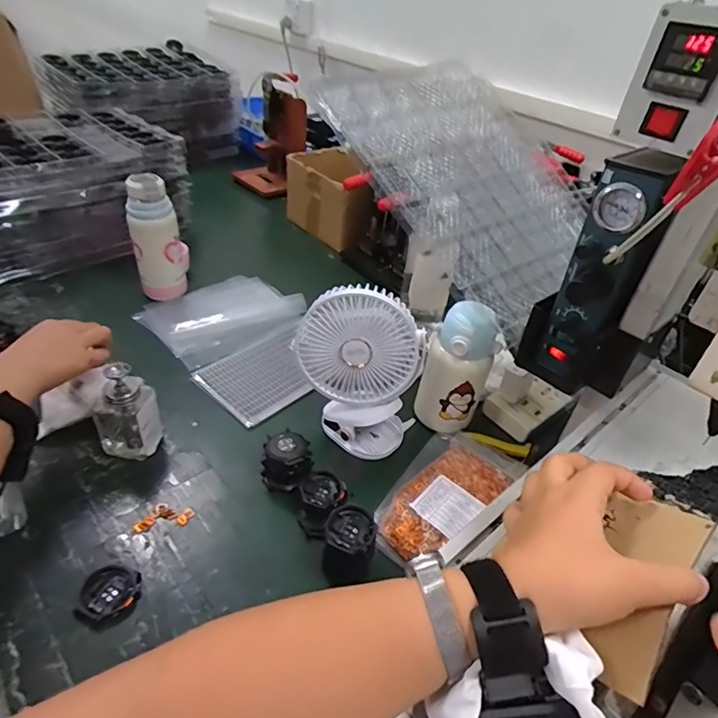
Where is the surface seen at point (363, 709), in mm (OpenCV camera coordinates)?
(2, 187, 260)

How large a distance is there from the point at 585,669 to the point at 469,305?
410 mm

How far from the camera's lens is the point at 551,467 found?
0.335m

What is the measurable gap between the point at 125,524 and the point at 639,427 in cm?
54.9

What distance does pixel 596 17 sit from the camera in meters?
1.223

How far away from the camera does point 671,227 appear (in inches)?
17.41

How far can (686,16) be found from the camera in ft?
1.233

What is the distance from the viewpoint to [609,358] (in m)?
0.515

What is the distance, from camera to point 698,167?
1.034ft

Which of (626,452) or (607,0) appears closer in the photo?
(626,452)

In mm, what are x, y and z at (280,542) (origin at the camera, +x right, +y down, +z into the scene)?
(-84, 198, 525)

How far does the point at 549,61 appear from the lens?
128.7cm

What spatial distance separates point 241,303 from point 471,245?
0.414 m

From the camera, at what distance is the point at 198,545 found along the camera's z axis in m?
0.504

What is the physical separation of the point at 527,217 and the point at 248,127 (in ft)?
3.697

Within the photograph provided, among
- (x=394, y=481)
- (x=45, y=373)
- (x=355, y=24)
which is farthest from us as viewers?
(x=355, y=24)

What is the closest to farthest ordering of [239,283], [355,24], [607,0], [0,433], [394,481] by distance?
1. [0,433]
2. [394,481]
3. [239,283]
4. [607,0]
5. [355,24]

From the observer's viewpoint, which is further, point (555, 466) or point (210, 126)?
point (210, 126)

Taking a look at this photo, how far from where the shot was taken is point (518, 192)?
746mm

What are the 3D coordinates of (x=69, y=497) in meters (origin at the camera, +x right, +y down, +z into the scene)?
(-0.311, 0.149, 0.526)

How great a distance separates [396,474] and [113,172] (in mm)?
760

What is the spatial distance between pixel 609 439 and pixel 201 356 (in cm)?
55.2

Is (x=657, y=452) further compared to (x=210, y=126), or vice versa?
(x=210, y=126)
